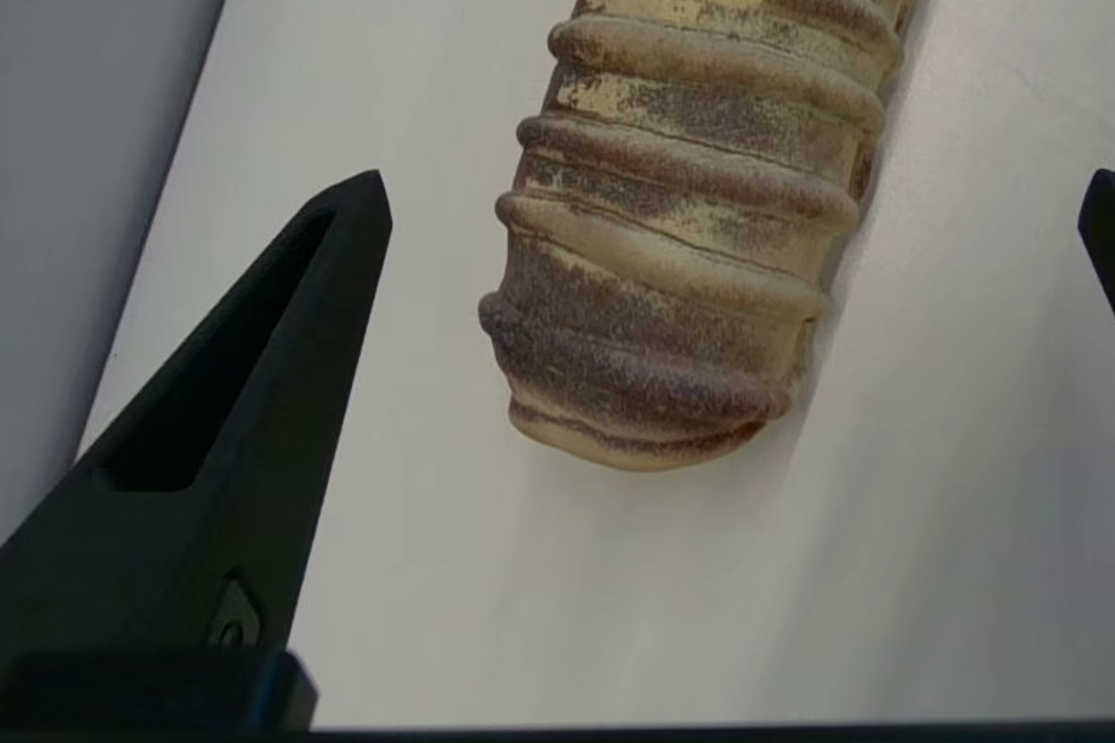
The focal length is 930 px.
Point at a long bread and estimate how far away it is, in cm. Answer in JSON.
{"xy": [723, 86], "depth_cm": 16.4}
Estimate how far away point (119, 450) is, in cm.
7.5
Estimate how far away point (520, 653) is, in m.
0.214
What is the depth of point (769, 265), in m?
0.167
